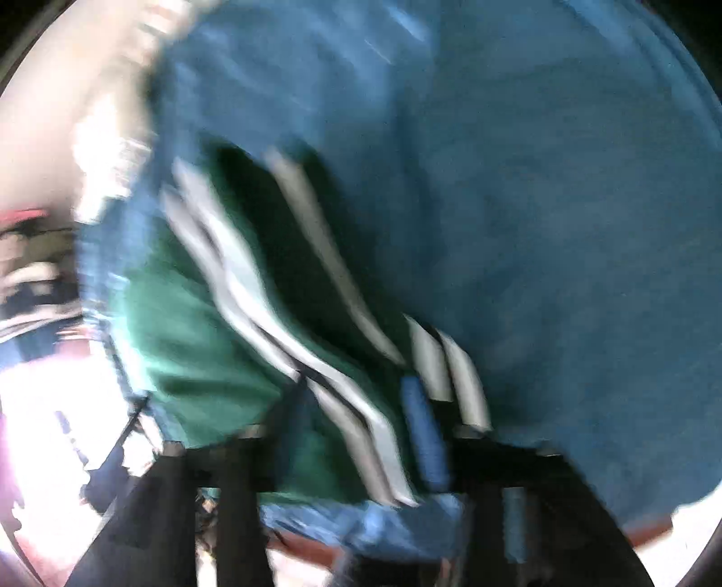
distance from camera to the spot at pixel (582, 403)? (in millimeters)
Around 152 mm.

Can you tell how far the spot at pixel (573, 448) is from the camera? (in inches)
That's 6.3 in.

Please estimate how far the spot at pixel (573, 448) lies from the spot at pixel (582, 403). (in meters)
About 0.048 m.

